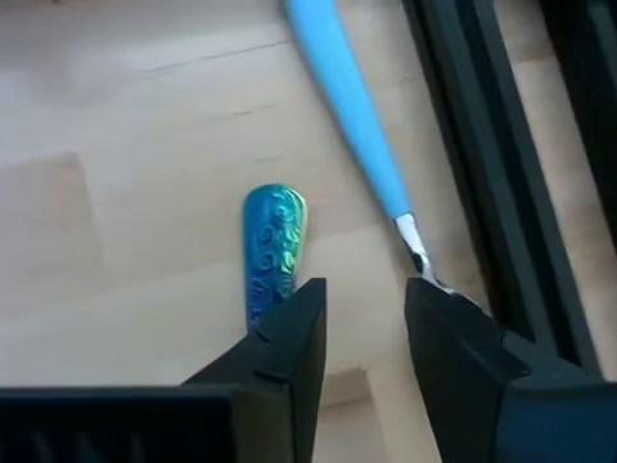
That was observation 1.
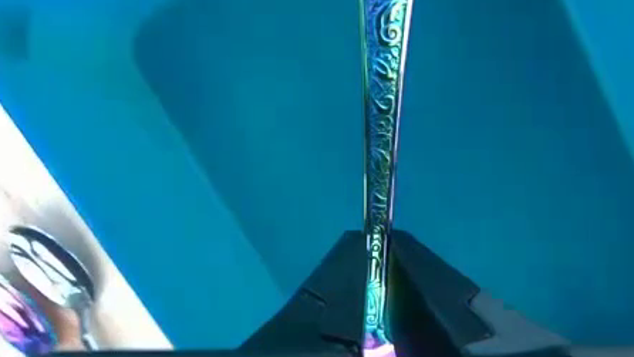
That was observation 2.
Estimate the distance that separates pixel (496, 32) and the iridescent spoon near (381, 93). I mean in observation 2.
roughly 10.1 centimetres
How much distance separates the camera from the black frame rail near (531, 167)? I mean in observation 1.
roughly 13.7 centimetres
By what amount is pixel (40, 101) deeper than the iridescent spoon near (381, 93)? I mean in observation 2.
roughly 6.4 centimetres
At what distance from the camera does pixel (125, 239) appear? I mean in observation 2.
roughly 16.9 centimetres
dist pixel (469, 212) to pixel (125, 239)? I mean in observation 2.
roughly 13.8 centimetres
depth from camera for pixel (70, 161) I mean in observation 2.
roughly 16.3 centimetres
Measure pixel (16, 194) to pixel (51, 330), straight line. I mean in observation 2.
roughly 7.8 centimetres
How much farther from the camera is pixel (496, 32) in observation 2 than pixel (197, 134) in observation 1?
3.2 centimetres
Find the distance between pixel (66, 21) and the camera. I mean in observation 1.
roughly 14.4 centimetres
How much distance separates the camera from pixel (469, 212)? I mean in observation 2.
roughly 19.8 centimetres
